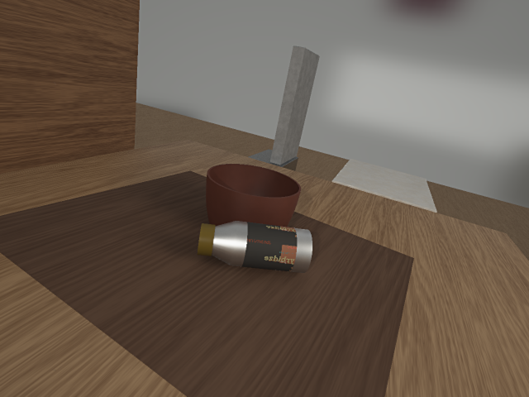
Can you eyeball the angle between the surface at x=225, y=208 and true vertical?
6°

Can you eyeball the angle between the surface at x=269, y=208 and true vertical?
3°

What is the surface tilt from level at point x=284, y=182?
88°

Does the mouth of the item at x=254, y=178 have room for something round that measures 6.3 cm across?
Yes

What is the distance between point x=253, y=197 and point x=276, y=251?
6.3 cm

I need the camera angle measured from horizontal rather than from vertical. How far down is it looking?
21°

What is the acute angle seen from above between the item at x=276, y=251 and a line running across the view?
6°

